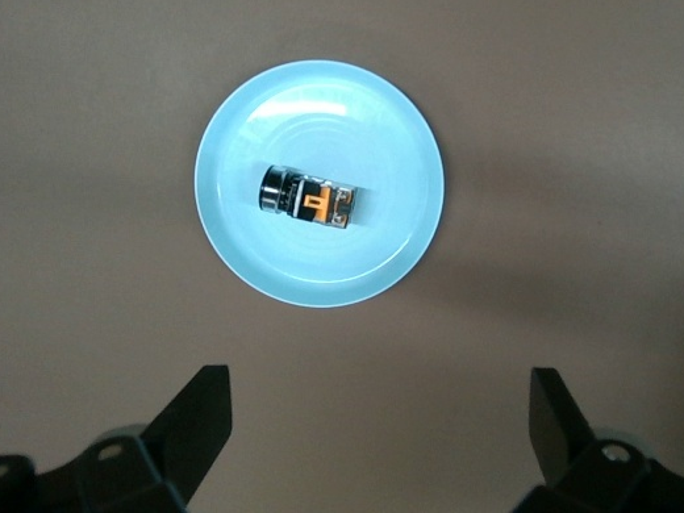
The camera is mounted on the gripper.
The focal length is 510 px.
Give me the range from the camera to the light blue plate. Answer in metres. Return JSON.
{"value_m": 0.386}
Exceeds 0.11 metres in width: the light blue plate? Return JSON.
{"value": true}
